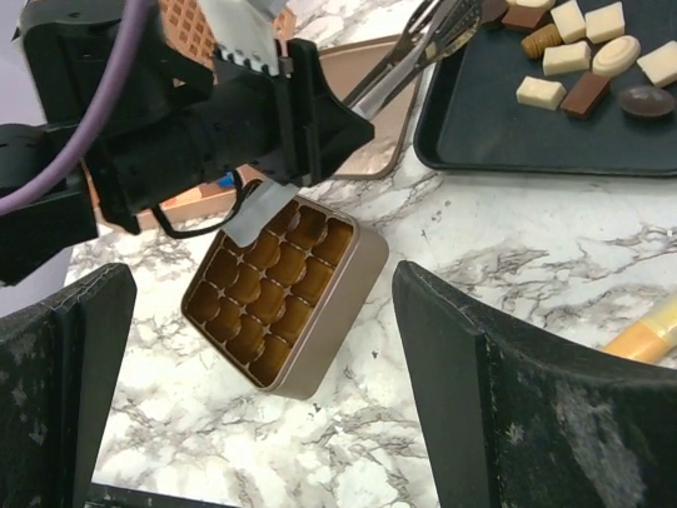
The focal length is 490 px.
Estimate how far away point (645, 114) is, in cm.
36.6
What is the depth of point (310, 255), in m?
0.488
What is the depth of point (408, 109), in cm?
53.3
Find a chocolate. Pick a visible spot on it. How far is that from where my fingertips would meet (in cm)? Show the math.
Where the fingertips would meet: pixel (261, 275), depth ≈ 14.9 cm
Chocolate: pixel (592, 88), depth ≈ 40.1 cm
Ahead = object depth - fingertip depth = 40.1 - 14.9 = 25.2 cm
Right of the fingertips ≈ 26.4 cm
Down from the fingertips ≈ -12.1 cm
Total distance = √(ahead² + right² + down²) = √(25.2² + 26.4² + (-12.1)²) = 38.5 cm
